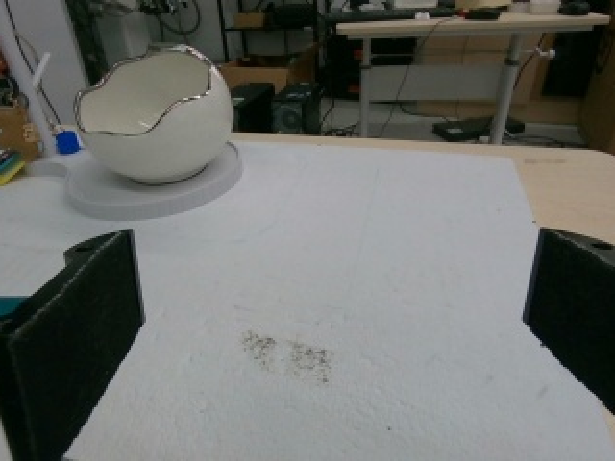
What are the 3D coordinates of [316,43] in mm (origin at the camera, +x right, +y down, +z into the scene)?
(55, -1257, 2794)

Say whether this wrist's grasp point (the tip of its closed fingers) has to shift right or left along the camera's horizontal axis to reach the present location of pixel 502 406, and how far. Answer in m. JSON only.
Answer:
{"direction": "right", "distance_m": 0.085}

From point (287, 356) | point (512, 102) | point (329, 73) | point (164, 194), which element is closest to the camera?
point (287, 356)

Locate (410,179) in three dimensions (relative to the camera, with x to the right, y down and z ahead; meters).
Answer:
(0.094, -0.047, 0.388)

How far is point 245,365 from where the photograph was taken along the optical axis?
0.21 m

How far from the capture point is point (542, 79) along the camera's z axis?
7.397 feet

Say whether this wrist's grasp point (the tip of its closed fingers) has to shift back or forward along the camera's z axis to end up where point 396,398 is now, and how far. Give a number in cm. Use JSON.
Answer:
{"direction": "forward", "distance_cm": 8.4}

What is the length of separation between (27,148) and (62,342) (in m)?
0.45

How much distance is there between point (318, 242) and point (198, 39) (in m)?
3.23

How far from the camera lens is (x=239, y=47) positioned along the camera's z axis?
123.07 inches

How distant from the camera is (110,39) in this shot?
237.3 cm

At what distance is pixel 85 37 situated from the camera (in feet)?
7.54

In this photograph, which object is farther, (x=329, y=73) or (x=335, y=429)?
(x=329, y=73)

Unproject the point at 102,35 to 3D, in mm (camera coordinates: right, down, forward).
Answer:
(-1199, -1144, 2374)

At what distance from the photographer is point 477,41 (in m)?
1.88

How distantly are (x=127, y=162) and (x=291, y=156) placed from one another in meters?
0.17

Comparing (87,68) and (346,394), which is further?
(87,68)

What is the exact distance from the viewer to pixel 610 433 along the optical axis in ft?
0.60

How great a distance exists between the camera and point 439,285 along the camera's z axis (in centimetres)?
26.4

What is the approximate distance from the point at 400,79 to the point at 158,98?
162.2 cm

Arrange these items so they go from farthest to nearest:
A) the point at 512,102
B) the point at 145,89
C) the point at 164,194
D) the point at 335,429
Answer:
the point at 512,102, the point at 145,89, the point at 164,194, the point at 335,429

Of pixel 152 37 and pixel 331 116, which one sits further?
pixel 152 37

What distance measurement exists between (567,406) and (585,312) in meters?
0.15

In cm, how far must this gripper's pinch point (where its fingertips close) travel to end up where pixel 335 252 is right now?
18.5

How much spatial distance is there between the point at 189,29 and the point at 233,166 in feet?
10.10

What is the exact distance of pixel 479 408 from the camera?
192 millimetres

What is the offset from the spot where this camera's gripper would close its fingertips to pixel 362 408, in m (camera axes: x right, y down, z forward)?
(0.021, 0.076, 0.081)
